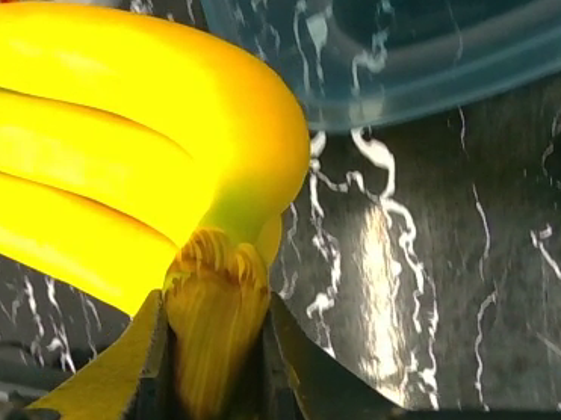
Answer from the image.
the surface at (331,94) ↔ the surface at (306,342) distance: 29.2 cm
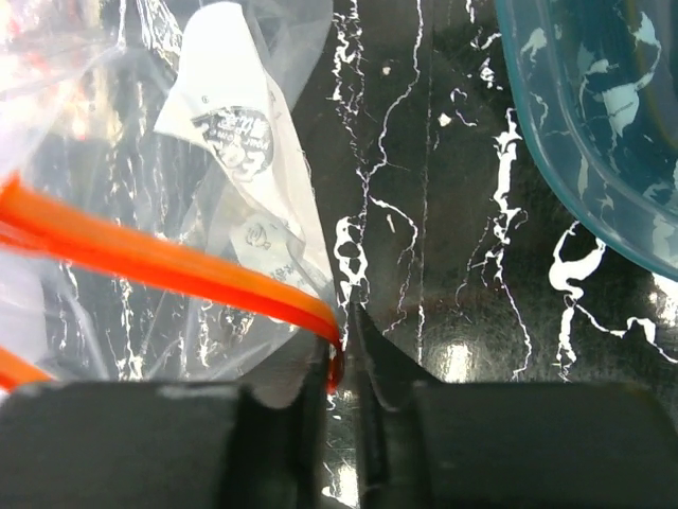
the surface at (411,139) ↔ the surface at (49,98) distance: 44.0 cm
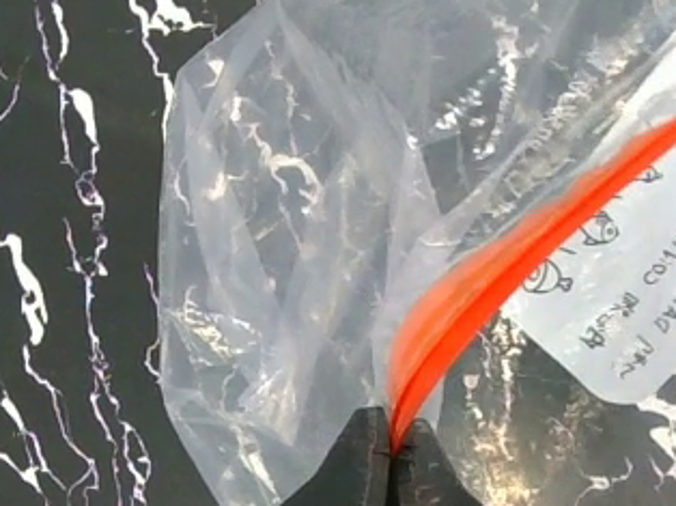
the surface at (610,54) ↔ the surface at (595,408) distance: 12.2 cm
